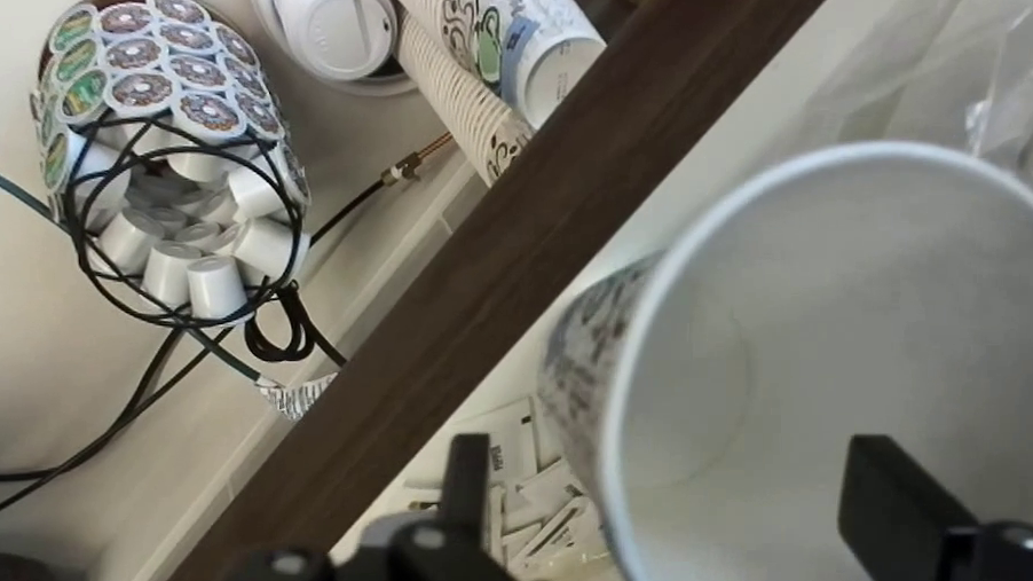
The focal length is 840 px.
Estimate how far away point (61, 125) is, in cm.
58.7
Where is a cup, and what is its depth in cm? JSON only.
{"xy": [167, 285], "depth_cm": 66.4}
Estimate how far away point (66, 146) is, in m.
0.57
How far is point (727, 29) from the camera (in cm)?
21.9
